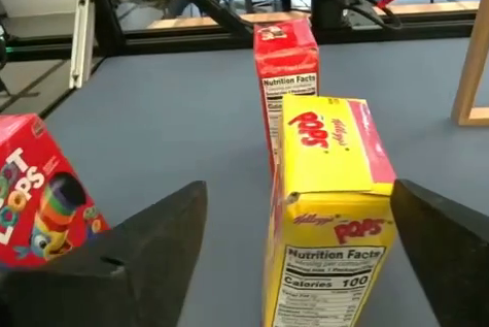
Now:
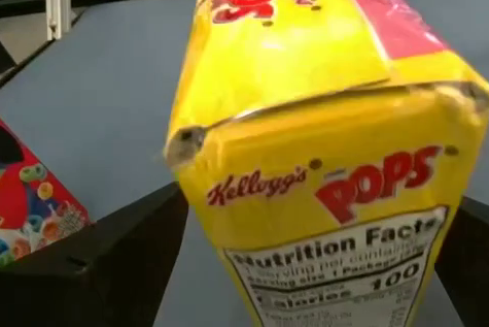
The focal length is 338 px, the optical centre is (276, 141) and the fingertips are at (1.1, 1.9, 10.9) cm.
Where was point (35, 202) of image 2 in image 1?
[89, 233]
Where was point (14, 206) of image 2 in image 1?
[78, 236]
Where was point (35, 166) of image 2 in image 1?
[92, 207]
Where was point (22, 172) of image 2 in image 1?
[85, 212]
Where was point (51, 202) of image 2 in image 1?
[98, 233]
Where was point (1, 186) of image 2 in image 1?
[73, 222]
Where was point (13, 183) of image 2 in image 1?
[79, 219]
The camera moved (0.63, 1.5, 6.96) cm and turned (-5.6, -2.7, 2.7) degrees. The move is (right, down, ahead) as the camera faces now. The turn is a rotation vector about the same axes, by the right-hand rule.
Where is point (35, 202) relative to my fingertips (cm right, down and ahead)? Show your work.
Same point in image 1: (89, 233)
Lens distortion: small
With the camera's turn undone = (89, 233) rotated by (5.6, 2.7, -2.7) degrees = (117, 204)
Shift in x = 117 - 35 = 82 px
Pixels from centre = 117 - 276 = -159 px
Depth = (focal length × move right - pixels from centre × move ahead) / shift = (338 × 0.63 - (-159) × 6.96) / 82 = (212.94 - (-1106.64)) / 82 = 1319.58 / 82 = 16.1 cm
Right of the camera ≈ -11.6 cm
Down from the camera ≈ 3.0 cm
Offset = (right, down, depth) - fingertips = (-11.6, 3.0, 16.1) - (1.1, 1.9, 10.9) = (-12.7, 1.1, 5.2) cm
Would closing now pinch that exact spot? no
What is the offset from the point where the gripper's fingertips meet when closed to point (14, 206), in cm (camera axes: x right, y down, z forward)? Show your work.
Same point in image 1: (78, 236)
Lens distortion: small
With the camera's turn undone = (78, 236) rotated by (5.6, 2.7, -2.7) degrees = (107, 208)
Shift in x = 107 - 14 = 93 px
Pixels from centre = 107 - 276 = -169 px
Depth = (focal length × move right - pixels from centre × move ahead) / shift = (338 × 0.63 - (-169) × 6.96) / 93 = (212.94 - (-1176.24)) / 93 = 1389.18 / 93 = 14.9 cm
Right of the camera ≈ -11.7 cm
Down from the camera ≈ 2.9 cm
Offset = (right, down, depth) - fingertips = (-11.7, 2.9, 14.9) - (1.1, 1.9, 10.9) = (-12.8, 1.0, 4.0) cm
Would closing now pinch that exact spot? no
